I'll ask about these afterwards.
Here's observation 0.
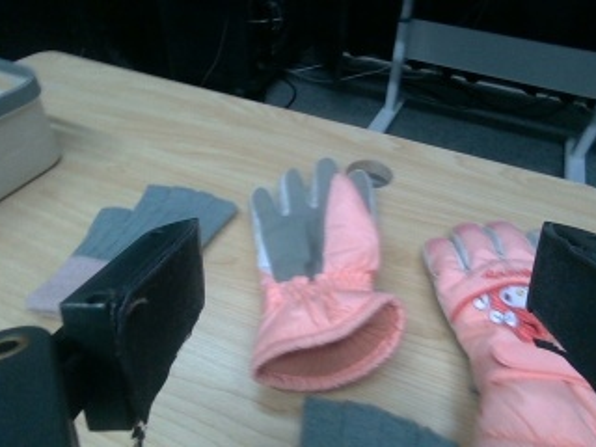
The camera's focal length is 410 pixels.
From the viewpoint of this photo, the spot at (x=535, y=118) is 1.705 m away.
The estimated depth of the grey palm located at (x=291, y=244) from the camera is 0.309 m.
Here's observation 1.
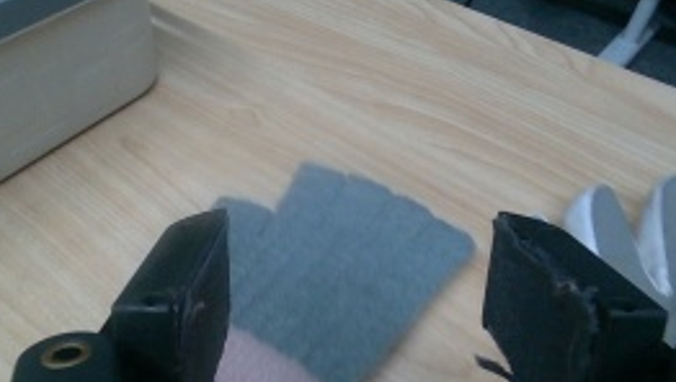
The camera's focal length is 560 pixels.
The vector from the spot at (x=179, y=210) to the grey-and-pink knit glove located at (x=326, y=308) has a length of 0.094 m.
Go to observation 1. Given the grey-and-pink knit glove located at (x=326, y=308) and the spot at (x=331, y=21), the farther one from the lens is the spot at (x=331, y=21).
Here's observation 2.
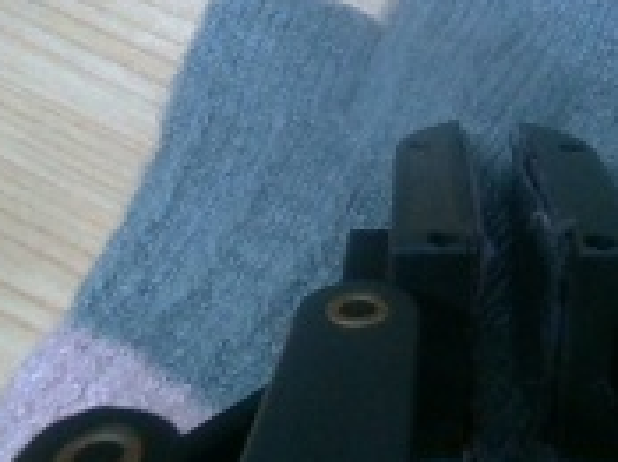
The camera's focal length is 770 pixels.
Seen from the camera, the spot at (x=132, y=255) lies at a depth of 0.115 m.
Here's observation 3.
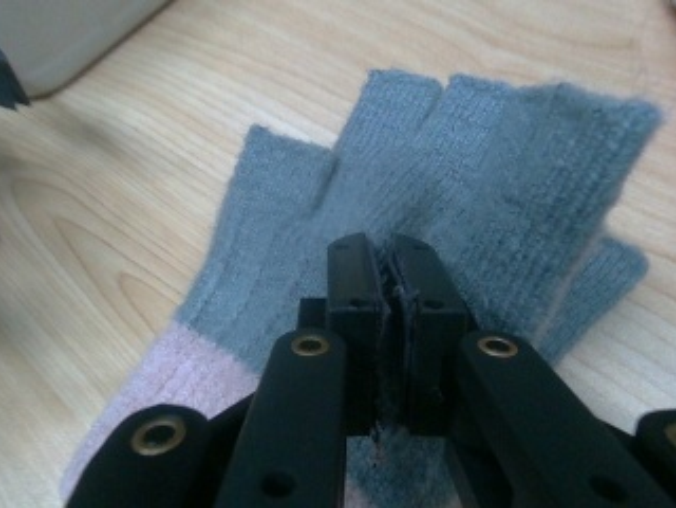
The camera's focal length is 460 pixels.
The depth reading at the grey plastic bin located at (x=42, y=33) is 0.224 m.
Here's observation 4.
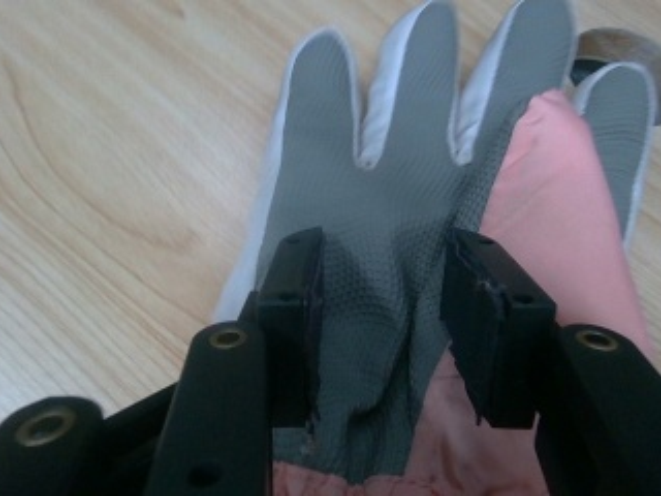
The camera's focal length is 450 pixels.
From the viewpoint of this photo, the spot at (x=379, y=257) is 0.093 m away.
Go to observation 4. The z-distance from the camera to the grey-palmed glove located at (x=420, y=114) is 0.127 m.
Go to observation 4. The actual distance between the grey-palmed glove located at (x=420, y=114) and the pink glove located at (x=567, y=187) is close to 0.046 m.
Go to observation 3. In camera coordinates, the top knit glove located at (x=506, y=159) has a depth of 0.103 m.
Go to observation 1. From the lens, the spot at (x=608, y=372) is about 0.073 m away.
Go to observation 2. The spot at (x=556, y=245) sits 0.073 m from the camera.
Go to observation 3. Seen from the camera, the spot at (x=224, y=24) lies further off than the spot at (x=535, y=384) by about 0.197 m.
